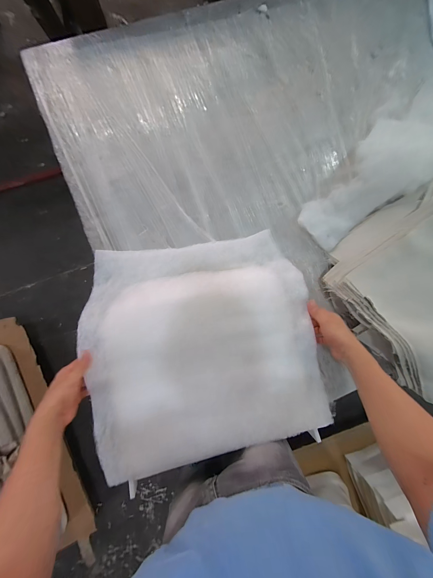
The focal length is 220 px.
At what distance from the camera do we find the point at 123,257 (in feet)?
1.933

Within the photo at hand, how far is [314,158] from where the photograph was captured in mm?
647

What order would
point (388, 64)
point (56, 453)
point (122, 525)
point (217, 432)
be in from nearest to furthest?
1. point (56, 453)
2. point (217, 432)
3. point (388, 64)
4. point (122, 525)

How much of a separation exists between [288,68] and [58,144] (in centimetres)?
68.8

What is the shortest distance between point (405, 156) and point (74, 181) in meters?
0.823

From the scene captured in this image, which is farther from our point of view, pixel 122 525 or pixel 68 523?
pixel 122 525

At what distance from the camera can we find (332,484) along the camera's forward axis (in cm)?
106.2

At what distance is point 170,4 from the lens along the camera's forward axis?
4.253 ft

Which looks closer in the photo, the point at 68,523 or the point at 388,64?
the point at 388,64

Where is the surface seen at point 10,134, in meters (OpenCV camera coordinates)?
(-1.135, -0.850, 1.239)

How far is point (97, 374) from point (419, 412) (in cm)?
59.6

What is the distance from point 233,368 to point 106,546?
1.393 metres

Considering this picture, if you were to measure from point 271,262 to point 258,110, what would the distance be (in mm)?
442

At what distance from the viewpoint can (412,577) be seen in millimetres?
182

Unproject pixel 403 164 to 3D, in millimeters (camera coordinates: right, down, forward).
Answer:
(448, -297, 537)

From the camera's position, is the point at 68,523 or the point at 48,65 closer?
the point at 48,65

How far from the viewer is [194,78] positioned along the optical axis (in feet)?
2.084

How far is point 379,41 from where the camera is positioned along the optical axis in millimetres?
683

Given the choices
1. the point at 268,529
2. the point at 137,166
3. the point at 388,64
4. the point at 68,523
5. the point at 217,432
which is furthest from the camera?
the point at 68,523

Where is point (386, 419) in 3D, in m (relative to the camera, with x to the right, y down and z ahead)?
(0.279, 0.214, 0.368)

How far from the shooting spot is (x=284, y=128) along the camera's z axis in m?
0.649

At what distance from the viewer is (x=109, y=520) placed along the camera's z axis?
114.2cm

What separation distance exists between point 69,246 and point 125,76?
0.897 metres
